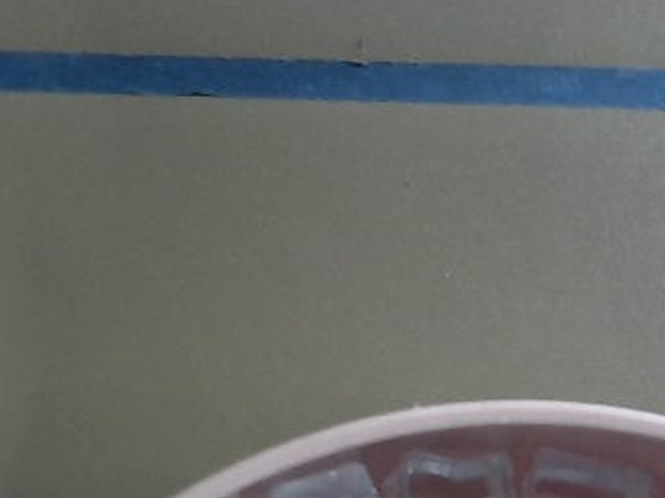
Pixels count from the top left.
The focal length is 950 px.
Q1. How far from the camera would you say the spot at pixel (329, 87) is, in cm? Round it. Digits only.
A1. 24

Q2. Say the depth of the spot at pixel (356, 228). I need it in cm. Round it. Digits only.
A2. 24

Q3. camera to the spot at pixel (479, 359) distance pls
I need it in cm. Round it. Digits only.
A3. 24

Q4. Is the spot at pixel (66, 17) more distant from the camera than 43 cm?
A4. Nope

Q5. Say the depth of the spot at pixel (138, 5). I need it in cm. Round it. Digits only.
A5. 24

